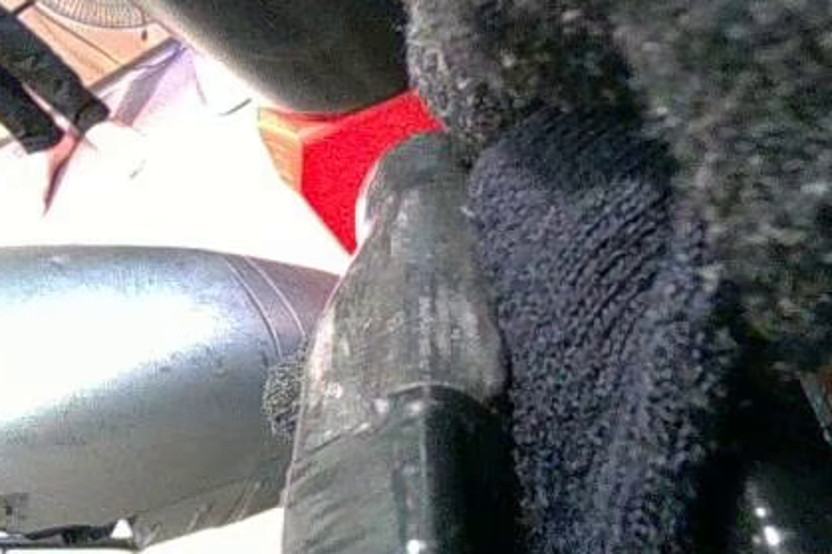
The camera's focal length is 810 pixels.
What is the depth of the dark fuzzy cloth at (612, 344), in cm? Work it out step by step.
Actual size ≈ 1.5 cm
Edge pixels: (511, 362), (725, 325)
Size in the image = sqrt((725 - 511)^2 + (362 - 325)^2) = 217 px
Distance = focal length * actual size / size in the image = 810 * 1.5 / 217 = 5.6 cm
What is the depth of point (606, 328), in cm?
5.5
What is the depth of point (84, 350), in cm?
22.9
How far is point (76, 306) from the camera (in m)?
0.235
